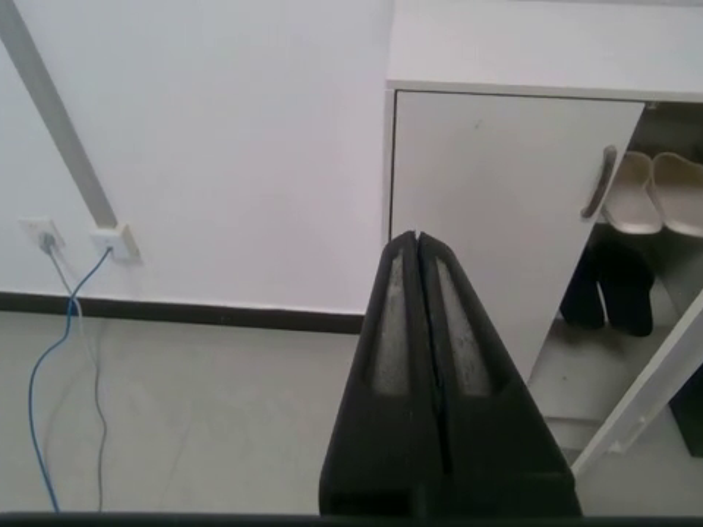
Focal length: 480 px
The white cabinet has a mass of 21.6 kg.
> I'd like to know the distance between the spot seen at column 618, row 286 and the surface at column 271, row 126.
Just about 713 mm.
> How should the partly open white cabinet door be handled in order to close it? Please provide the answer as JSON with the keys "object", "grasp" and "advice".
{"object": "white cabinet door", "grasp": "the handle near the edge of the door", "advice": "Hold the handle and swing the door gently towards the cabinet, ensuring that nothing is caught in the opening."}
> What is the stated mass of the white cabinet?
21.6 kg
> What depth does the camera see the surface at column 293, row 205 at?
1025 mm, roughly.
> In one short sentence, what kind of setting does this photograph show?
The photograph shows an indoor area with a pale floor and a white wall.
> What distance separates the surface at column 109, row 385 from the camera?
Roughly 1225 mm from the viewpoint.
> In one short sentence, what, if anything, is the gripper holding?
The gripper is not holding anything.
